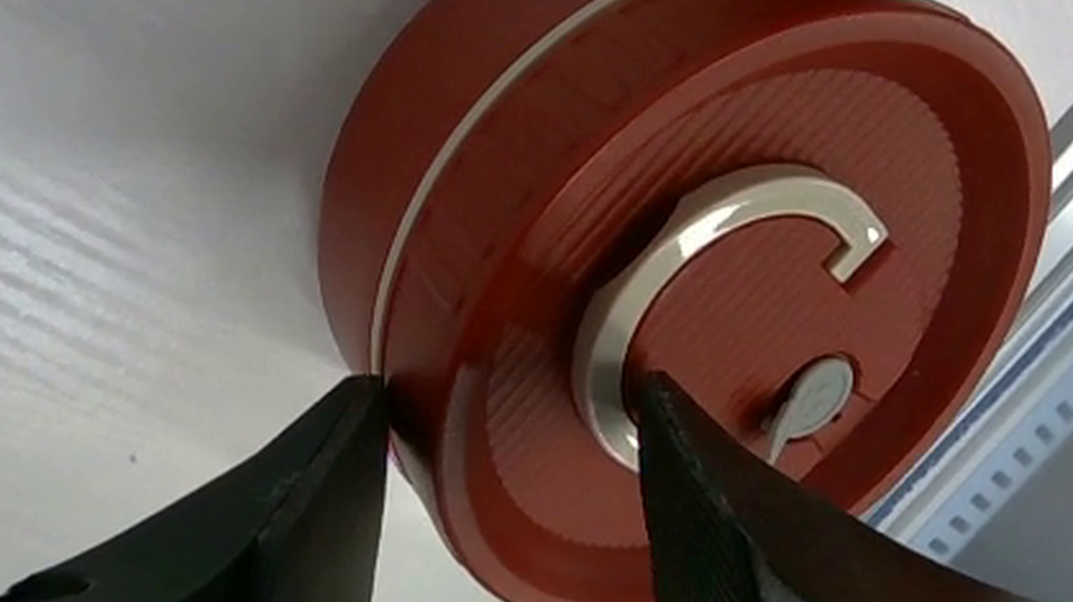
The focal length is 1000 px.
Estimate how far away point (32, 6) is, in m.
0.141
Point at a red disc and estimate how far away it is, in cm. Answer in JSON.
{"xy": [633, 57], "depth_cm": 12.8}
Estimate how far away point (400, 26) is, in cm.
16.8
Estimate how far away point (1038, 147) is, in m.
0.159
